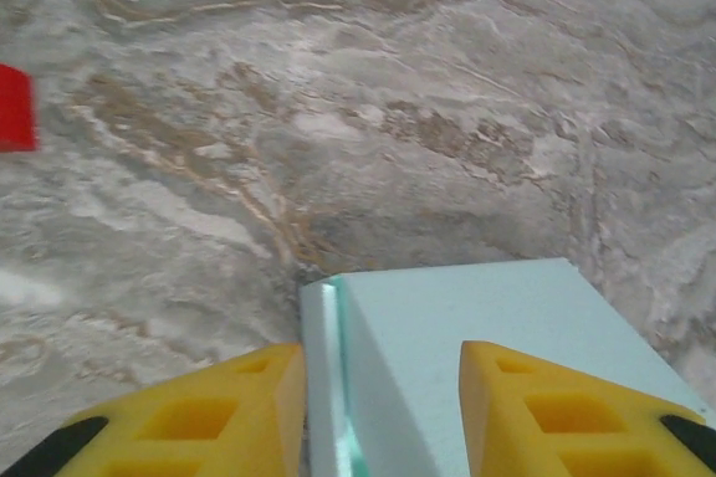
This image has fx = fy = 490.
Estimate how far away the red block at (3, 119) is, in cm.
19.1
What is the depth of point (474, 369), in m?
0.079
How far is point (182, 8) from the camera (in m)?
0.247
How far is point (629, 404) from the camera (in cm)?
6.6
